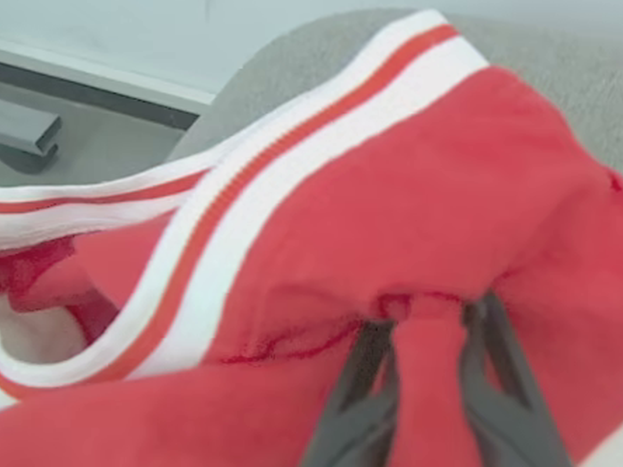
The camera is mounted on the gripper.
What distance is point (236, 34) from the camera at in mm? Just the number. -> 586
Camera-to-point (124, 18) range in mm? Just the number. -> 636
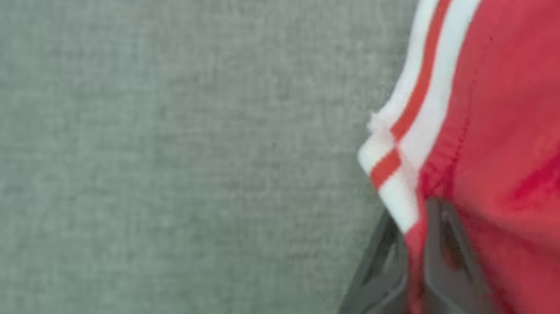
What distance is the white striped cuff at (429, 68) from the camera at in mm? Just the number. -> 110
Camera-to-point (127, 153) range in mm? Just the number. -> 119
